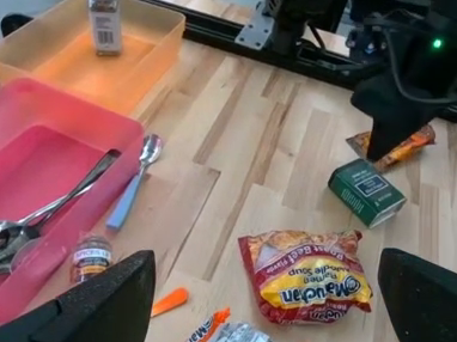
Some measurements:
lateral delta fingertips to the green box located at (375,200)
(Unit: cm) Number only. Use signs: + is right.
16.3

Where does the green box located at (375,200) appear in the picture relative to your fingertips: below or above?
Above.

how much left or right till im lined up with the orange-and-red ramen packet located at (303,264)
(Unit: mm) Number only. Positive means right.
60

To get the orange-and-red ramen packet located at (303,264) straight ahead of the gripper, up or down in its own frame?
down

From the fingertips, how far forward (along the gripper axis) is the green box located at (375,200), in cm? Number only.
34.9

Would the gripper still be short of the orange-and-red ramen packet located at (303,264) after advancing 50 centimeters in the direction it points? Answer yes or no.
No.

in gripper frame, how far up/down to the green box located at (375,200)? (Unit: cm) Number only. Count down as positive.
11.0

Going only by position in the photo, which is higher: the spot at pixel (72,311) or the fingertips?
The fingertips.

